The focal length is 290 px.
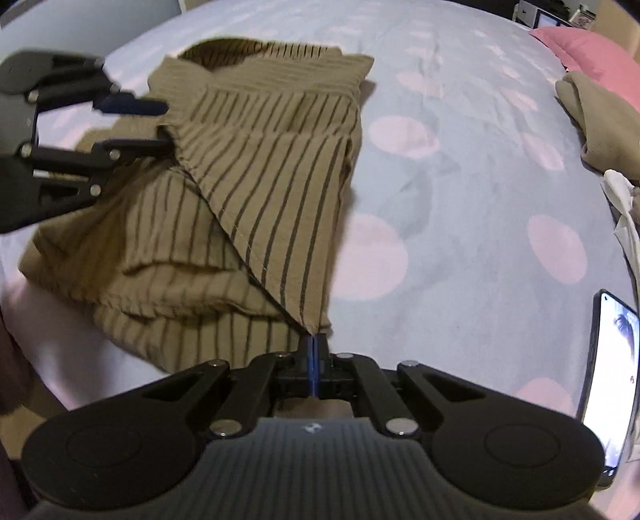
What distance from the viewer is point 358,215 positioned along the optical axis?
22.2cm

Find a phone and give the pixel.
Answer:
(608,380)

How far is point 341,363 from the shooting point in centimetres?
10.2

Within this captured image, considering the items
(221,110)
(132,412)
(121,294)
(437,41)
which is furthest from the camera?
(437,41)

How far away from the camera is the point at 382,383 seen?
78mm

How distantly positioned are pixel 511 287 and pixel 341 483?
8.43 inches

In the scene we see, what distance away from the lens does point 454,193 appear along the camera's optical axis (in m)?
0.237

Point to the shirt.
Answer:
[260, 160]

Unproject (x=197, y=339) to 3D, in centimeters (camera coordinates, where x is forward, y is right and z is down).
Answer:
(16.0, -6.7, 3.8)

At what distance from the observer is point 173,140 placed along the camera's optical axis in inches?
8.74

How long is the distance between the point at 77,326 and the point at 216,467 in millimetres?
234

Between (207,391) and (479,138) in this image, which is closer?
(207,391)

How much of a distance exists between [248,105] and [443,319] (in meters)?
0.253

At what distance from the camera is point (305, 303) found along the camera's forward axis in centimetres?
16.2

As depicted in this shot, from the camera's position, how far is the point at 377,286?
197 millimetres

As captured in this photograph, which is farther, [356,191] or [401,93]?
[401,93]

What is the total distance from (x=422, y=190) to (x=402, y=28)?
0.540m

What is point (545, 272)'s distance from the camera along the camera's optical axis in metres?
0.199

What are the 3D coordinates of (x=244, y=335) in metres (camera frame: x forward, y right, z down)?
(0.160, -0.039, 0.035)
